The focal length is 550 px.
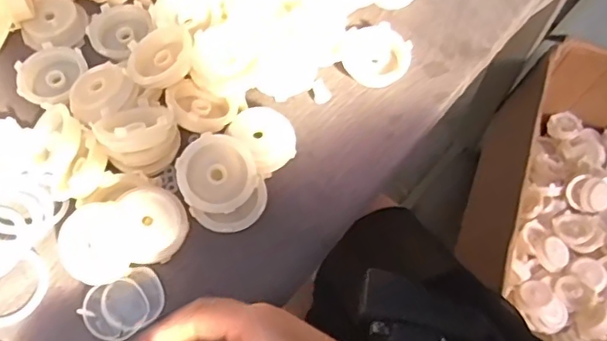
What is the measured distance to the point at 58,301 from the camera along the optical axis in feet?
1.214

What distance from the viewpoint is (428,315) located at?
312mm

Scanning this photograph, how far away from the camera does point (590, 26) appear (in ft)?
4.133

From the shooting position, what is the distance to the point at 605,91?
1.146 metres

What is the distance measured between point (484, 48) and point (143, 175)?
29.9 centimetres

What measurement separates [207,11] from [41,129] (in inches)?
6.25

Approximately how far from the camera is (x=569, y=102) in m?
0.976

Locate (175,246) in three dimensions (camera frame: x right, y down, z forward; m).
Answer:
(-0.090, 0.053, 0.386)

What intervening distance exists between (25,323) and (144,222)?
102 mm

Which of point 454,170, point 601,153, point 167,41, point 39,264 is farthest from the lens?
point 454,170

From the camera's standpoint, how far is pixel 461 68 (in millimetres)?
459

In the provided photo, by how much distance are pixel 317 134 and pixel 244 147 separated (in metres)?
0.066

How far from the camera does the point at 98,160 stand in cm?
38.5

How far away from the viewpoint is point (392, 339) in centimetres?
30.5

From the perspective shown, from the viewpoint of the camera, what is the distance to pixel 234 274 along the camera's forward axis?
0.392m

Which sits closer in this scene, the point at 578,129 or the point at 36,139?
the point at 36,139

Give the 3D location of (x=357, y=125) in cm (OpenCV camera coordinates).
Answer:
(4.2, -3.5, 43.2)

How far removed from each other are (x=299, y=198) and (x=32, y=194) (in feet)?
0.640

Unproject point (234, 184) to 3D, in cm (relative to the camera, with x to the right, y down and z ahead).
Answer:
(-4.9, 1.0, 39.5)

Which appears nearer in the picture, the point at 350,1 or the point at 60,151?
the point at 60,151

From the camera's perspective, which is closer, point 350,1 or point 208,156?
point 208,156

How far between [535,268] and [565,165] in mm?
216

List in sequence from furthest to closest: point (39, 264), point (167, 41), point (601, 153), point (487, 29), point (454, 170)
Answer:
point (454, 170) → point (601, 153) → point (487, 29) → point (167, 41) → point (39, 264)
